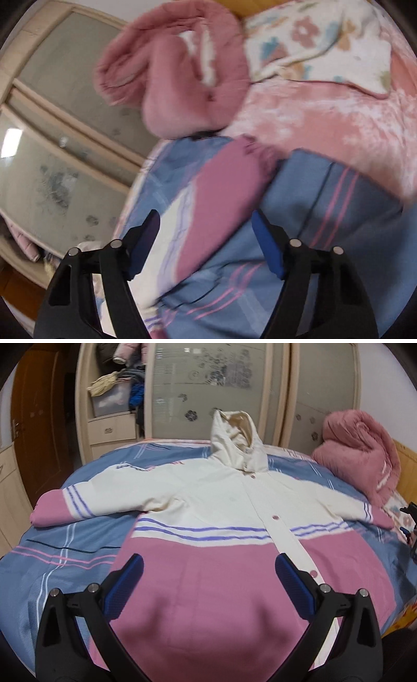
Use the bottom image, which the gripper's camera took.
**Please determine whether the point at x=252, y=450 is closer to the camera than the point at x=206, y=442. Write 1 for yes and 0 for no.**
1

**With the point at x=198, y=587 as zero, what's the depth of the point at x=330, y=548? A rough figure will do.**
By about 7cm.

**How far is the point at x=111, y=471 to the wardrobe located at x=234, y=389? A rough figure will do.**
approx 93cm

**I want the one farther from the camera, the point at x=163, y=420 or the point at x=220, y=604.**
The point at x=163, y=420.

**Quick one: the wardrobe located at x=234, y=389 nearer the lens than the point at x=111, y=471? Write 1 for yes and 0 for no.**
0

**Determine the distance from the point at x=252, y=450 to the point at x=198, y=587. A rough figure will do.**
About 46cm, straight-line.

